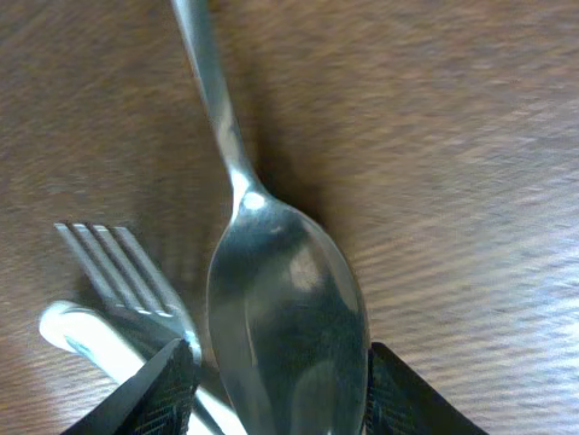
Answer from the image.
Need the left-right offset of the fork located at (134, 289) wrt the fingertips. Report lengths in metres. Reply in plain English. The lateral move that lines the hand up with the fork located at (134, 289) is 0.042 metres to the left.
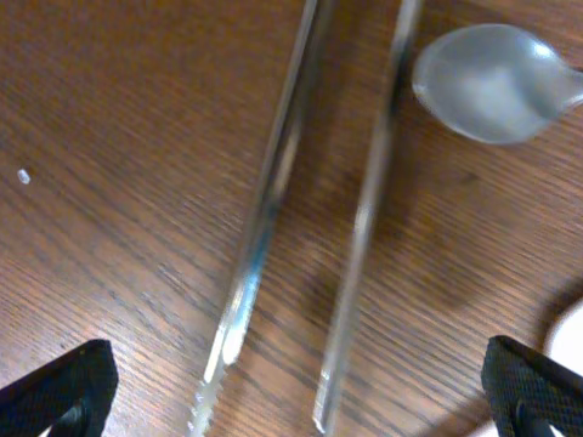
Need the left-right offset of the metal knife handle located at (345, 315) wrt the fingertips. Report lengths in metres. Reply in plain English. The lateral move that lines the hand up with the metal knife handle located at (345, 315) is 0.014 metres to the right.
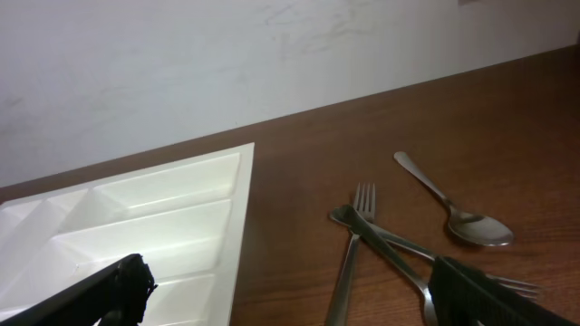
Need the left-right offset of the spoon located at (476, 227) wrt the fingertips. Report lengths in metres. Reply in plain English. The lateral move that lines the hand up with the spoon located at (476, 227) is 0.180 metres to the right.
